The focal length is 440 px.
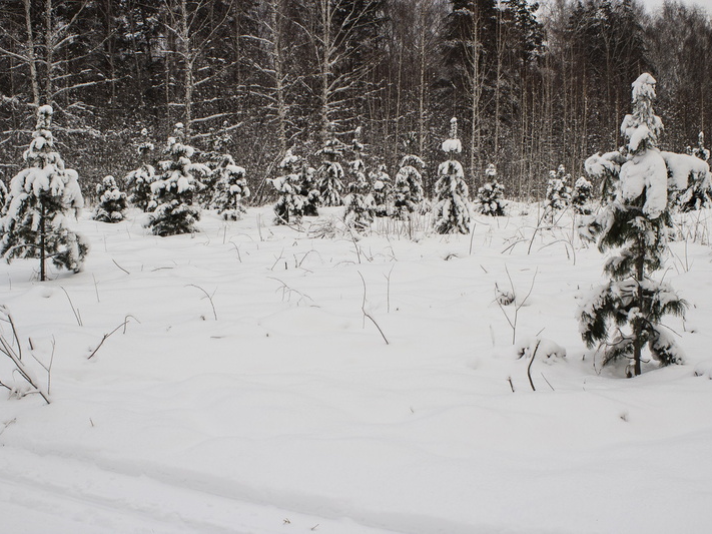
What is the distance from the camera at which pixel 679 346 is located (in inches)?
107

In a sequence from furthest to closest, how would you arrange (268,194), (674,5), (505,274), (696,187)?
1. (674,5)
2. (268,194)
3. (505,274)
4. (696,187)

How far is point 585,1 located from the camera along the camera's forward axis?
31965 mm

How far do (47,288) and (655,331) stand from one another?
4882 millimetres

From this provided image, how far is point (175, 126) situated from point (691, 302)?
9.06 metres

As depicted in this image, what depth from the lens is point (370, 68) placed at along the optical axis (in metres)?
18.9

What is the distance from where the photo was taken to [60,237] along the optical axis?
487 cm

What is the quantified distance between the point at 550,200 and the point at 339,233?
31.2 feet

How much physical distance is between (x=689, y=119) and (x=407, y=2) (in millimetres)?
17672

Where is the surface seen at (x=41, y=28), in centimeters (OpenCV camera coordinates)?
(-1298, -985, 1813)

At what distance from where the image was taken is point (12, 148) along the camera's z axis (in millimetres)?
15922

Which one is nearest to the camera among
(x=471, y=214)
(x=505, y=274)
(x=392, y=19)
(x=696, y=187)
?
(x=696, y=187)

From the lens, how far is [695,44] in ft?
108

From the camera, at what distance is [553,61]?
25799 mm

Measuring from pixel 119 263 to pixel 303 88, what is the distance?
690 inches

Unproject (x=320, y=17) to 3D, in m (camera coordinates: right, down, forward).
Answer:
(-1.44, -10.21, 17.92)

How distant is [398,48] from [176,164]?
54.1ft

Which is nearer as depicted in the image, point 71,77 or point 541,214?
point 541,214

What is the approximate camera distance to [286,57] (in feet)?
56.1

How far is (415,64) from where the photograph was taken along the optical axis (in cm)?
2175

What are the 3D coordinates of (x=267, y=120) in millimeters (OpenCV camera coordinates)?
(-3967, -6589, 19728)

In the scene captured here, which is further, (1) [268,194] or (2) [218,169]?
(1) [268,194]

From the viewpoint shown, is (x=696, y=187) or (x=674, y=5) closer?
(x=696, y=187)
